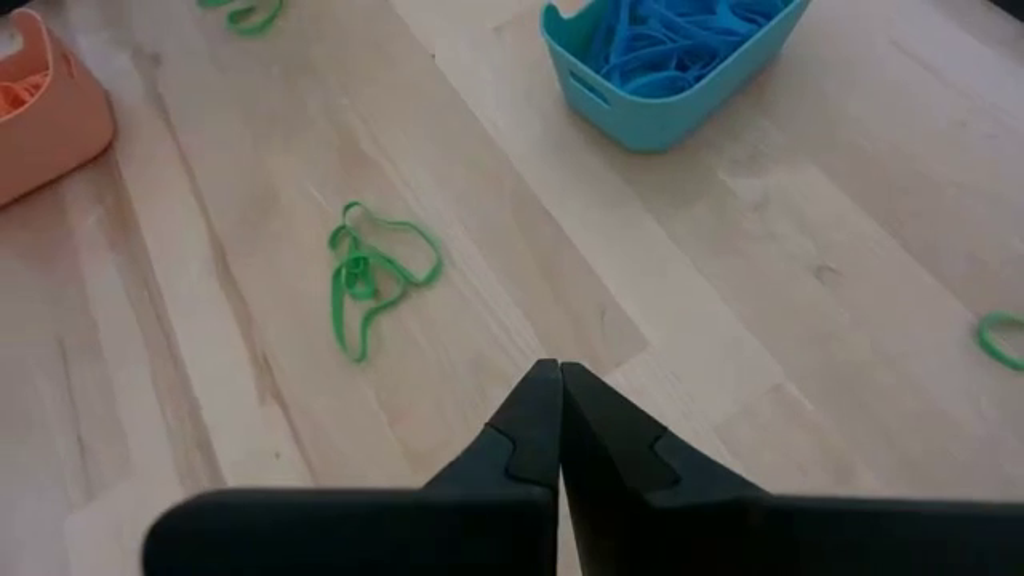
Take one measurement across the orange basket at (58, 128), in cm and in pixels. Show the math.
Actual size: about 5.8 cm
Edge pixels: (18, 108), (109, 108)
Apparent size = 109 - 18 = 91 px
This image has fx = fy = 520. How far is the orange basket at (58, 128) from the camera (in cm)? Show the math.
Distance from the camera = focal length * actual size / apparent size = 520 * 5.8 / 91 = 33.1 cm
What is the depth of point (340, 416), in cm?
28.5
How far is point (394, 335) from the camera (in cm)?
29.8
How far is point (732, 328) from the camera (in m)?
0.27
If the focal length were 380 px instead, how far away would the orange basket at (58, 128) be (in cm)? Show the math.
Distance from the camera = focal length * actual size / apparent size = 380 * 5.8 / 91 = 24.2 cm
